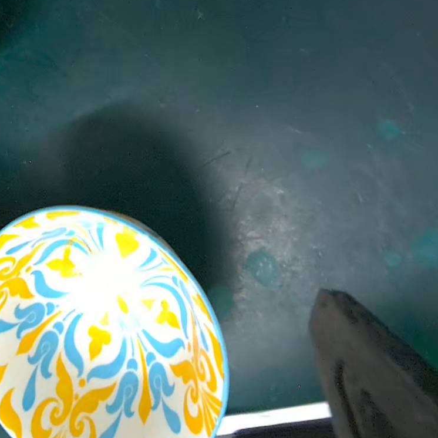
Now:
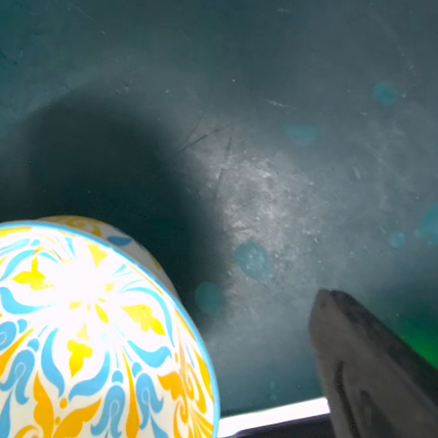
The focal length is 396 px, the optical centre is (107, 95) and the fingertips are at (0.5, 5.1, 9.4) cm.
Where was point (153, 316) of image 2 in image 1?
[169, 310]
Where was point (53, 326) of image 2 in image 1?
[78, 311]
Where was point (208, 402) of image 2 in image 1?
[219, 381]
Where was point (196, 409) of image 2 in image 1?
[207, 389]
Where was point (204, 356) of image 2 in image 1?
[219, 339]
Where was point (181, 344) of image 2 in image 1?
[195, 334]
